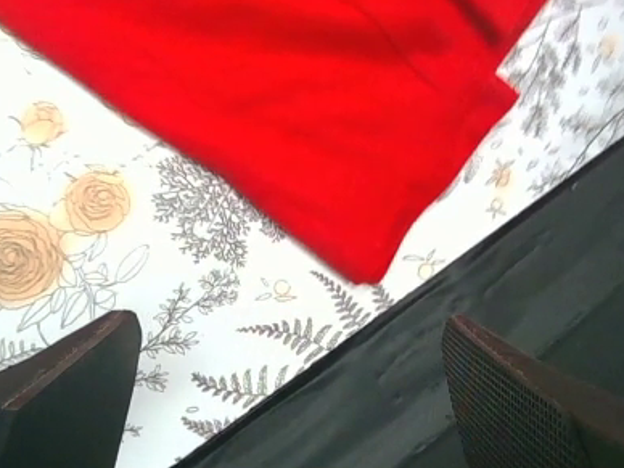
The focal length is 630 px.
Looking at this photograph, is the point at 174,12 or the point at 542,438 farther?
the point at 174,12

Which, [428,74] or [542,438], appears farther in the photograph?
[428,74]

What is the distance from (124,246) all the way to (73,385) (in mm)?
170

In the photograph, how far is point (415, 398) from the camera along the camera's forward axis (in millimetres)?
309

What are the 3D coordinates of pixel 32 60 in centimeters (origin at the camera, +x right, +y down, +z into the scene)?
(-11.7, -7.3, 26.2)

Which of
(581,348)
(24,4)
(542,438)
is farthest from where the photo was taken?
(581,348)

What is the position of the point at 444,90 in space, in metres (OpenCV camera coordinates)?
(0.064, -0.070, 0.312)

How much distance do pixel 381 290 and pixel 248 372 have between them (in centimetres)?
7.5

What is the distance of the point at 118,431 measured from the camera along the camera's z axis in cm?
13.3

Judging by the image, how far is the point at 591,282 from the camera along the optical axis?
34.0 centimetres

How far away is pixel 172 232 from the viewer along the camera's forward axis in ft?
0.909

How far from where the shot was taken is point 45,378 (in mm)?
99

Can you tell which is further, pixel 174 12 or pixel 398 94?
pixel 398 94

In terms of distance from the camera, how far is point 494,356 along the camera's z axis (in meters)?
0.114

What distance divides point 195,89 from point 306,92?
0.167 ft

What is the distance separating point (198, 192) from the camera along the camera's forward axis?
0.281 metres

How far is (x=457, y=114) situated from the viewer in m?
0.314

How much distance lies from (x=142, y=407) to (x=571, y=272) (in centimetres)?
22.8

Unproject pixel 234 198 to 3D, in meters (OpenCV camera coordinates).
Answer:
(-0.035, -0.016, 0.285)

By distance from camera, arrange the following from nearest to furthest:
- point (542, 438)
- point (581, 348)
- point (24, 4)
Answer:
1. point (542, 438)
2. point (24, 4)
3. point (581, 348)

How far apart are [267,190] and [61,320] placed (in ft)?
0.346

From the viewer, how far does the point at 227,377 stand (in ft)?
0.926

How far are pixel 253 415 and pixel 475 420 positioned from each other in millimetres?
181
